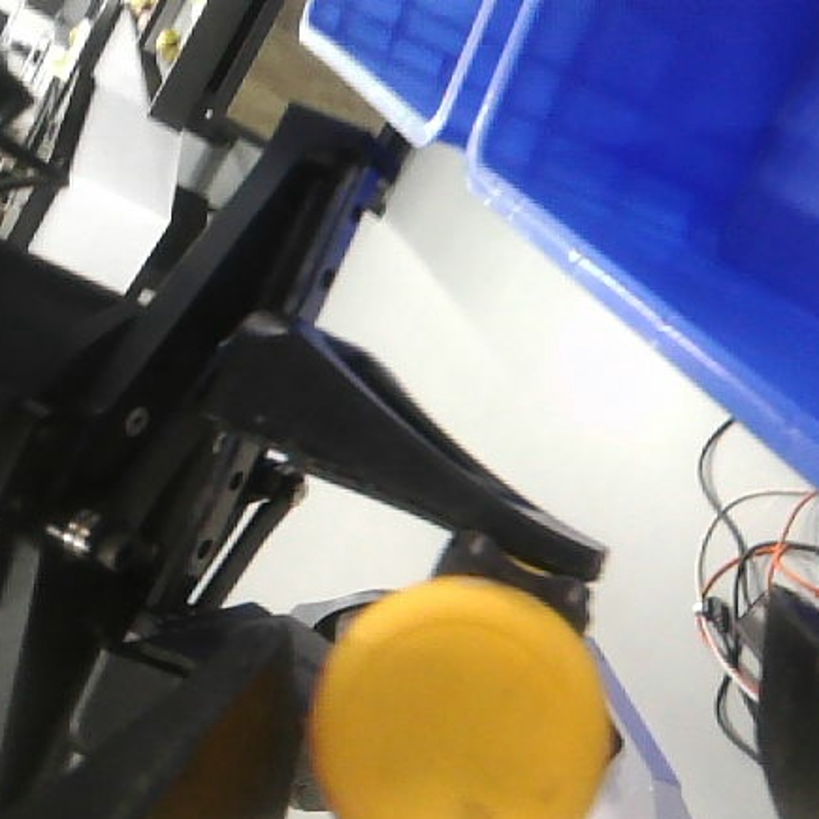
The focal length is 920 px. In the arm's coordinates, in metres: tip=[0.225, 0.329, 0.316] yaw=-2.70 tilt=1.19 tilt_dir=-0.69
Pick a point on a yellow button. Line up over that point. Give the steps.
Yellow button: at (462, 725)
Where the gripper would land: (532, 684)
Gap right in the image ~ -0.005 m
Gap up in the image ~ -0.005 m
Image right, in the arm's axes = (cos(yaw), sin(yaw)) = (cos(-2.70), sin(-2.70)) = (-0.904, -0.427)
Image up, in the arm's axes = (-sin(yaw), cos(yaw)) = (0.427, -0.904)
Move = gap right * image right + gap up * image up = -0.005 * (-0.904, -0.427) + (-0.005) * (0.427, -0.904) = (0.002, 0.007) m
New position = tip + move = (0.225, 0.329) + (0.002, 0.007) = (0.227, 0.336) m
Distance to move = sqrt(0.002**2 + 0.007**2) = 0.007 m
Lined up before the move (within 0.02 m)? 0.007 < 0.02, so yes
